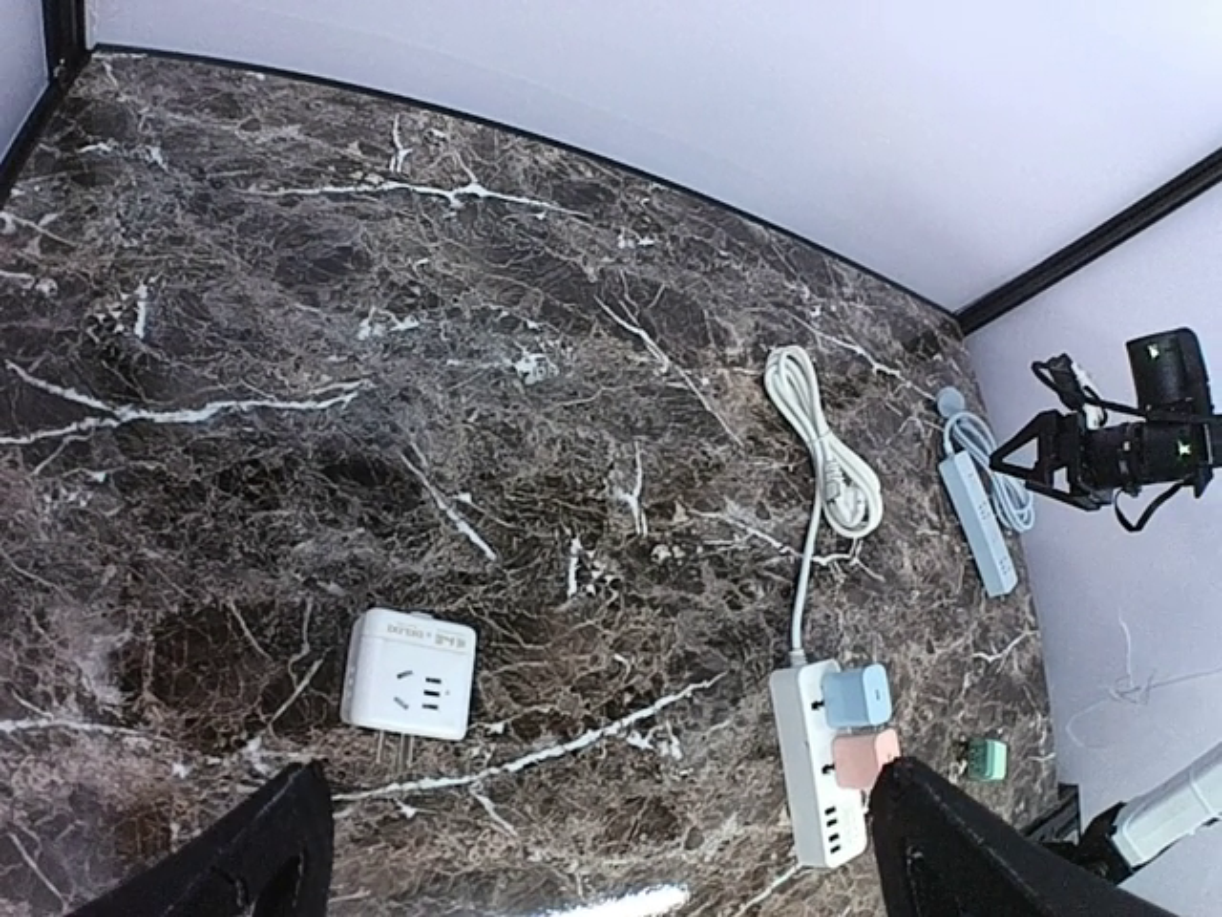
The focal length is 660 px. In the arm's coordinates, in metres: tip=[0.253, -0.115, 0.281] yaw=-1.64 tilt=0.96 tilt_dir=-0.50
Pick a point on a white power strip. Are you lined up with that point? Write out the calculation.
White power strip: pixel (825, 810)
Where the gripper would land if lowered straight down: (347, 749)
Gap right in the image ≈ 0.323 m
Gap up in the image ≈ -0.054 m
Image right, in the arm's axes = (cos(yaw), sin(yaw)) = (cos(-1.64), sin(-1.64)) = (-0.069, -0.998)
Image up, in the arm's axes = (-sin(yaw), cos(yaw)) = (0.998, -0.069)
Move = gap right · image right + gap up · image up = 0.323 · (-0.069, -0.998) + (-0.054) · (0.998, -0.069) = (-0.076, -0.319) m
Goal = tip + move = (0.253, -0.115) + (-0.076, -0.319) = (0.177, -0.434) m
Length of the move = √((-0.076)² + (-0.319)²) = 0.328 m
Lined up (within 0.02 m)? 0.328 ≥ 0.02, so no
